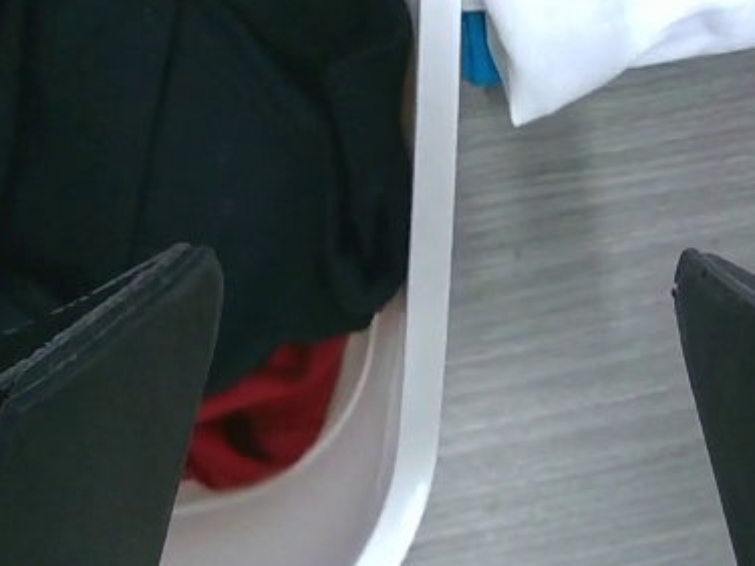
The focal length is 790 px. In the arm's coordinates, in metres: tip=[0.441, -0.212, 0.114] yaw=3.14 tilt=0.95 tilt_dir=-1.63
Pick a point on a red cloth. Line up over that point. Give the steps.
Red cloth: pixel (254, 428)
Where the gripper would land: (442, 265)
Gap right in the image ≈ -0.048 m
Gap up in the image ≈ -0.046 m
Image right, in the arm's axes = (cos(yaw), sin(yaw)) = (cos(3.14), sin(3.14)) = (-1.000, 0.002)
Image up, in the arm's axes = (-sin(yaw), cos(yaw)) = (-0.002, -1.000)
Move = gap right × image right + gap up × image up = -0.048 × (-1.000, 0.002) + (-0.046) × (-0.002, -1.000) = (0.048, 0.046) m
New position = tip + move = (0.441, -0.212) + (0.048, 0.046) = (0.489, -0.166) m
Distance to move = √(0.048² + 0.046²) = 0.066 m
Already lined up (within 0.02 m)? 0.066 ≥ 0.02, so no
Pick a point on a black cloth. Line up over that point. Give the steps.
Black cloth: pixel (53, 101)
Where the gripper would land: (442, 265)
Gap right in the image ≈ -0.092 m
Gap up in the image ≈ 0.038 m
Image right, in the arm's axes = (cos(yaw), sin(yaw)) = (cos(3.14), sin(3.14)) = (-1.000, 0.002)
Image up, in the arm's axes = (-sin(yaw), cos(yaw)) = (-0.002, -1.000)
Move = gap right × image right + gap up × image up = -0.092 × (-1.000, 0.002) + 0.038 × (-0.002, -1.000) = (0.092, -0.038) m
New position = tip + move = (0.441, -0.212) + (0.092, -0.038) = (0.533, -0.250) m
Distance to move = √(0.092² + (-0.038)²) = 0.100 m
Already lined up (within 0.02 m)? 0.100 ≥ 0.02, so no
